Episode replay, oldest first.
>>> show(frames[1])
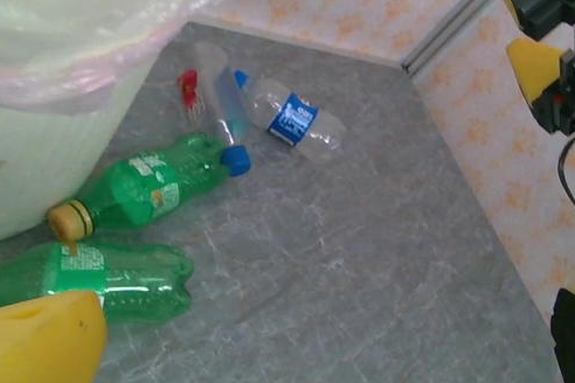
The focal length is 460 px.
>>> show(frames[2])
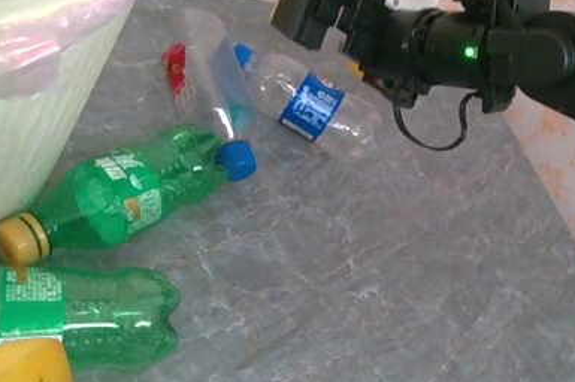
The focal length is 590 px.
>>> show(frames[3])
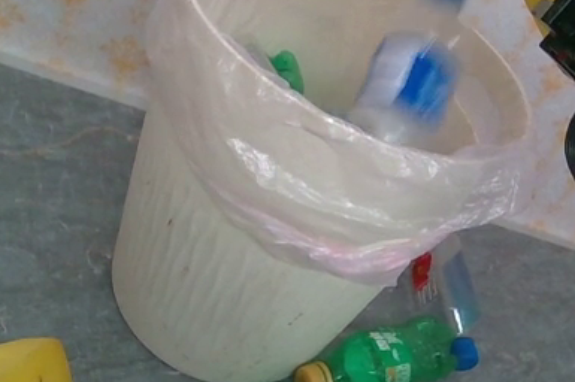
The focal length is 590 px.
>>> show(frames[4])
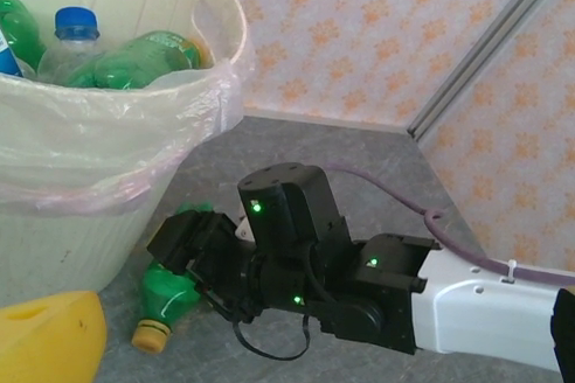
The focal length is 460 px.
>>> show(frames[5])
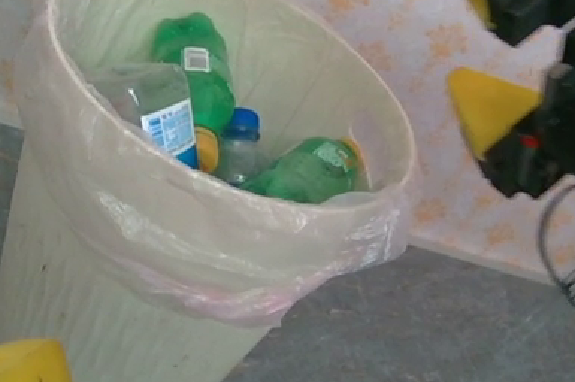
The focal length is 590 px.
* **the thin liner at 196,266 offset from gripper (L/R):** 3.4 inches to the left
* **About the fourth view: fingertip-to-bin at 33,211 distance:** 10.1 inches
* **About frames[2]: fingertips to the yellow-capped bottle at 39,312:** 10.8 inches
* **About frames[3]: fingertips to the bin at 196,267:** 12.8 inches
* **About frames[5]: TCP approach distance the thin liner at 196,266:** 7.5 inches
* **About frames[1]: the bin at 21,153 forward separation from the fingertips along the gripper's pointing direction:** 6.4 inches
